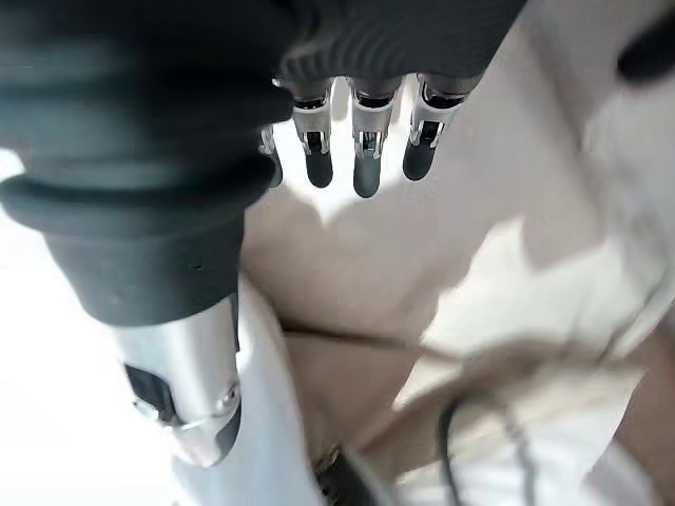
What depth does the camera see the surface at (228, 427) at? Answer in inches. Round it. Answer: around 4 in
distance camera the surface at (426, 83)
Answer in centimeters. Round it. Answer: around 12 cm
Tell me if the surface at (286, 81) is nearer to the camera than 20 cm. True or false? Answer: true
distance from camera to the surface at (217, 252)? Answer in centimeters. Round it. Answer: around 8 cm
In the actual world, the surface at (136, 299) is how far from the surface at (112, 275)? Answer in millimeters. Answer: around 8 mm
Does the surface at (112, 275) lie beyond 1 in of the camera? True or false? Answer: true
